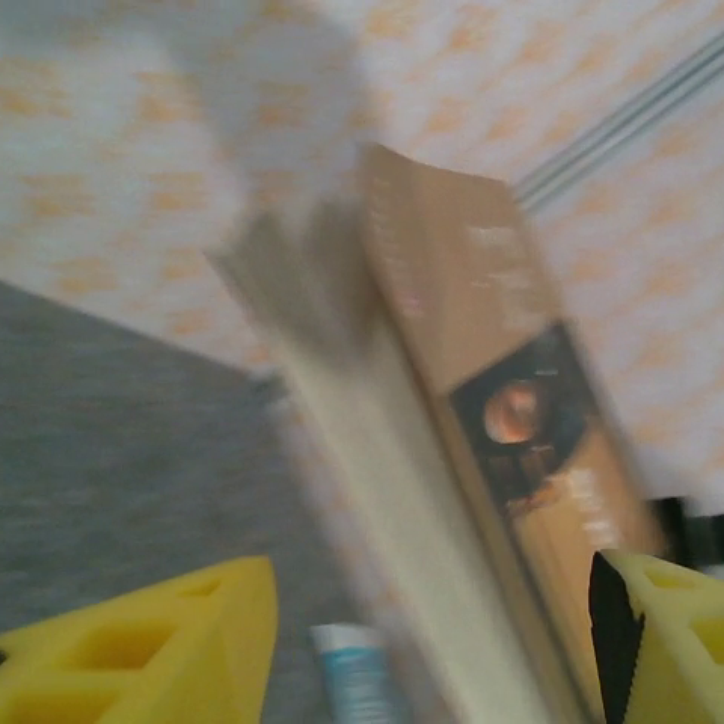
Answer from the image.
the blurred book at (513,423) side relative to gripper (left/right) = right
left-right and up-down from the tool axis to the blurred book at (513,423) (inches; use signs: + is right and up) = (0.9, -0.9)
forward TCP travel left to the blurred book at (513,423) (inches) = 3.4
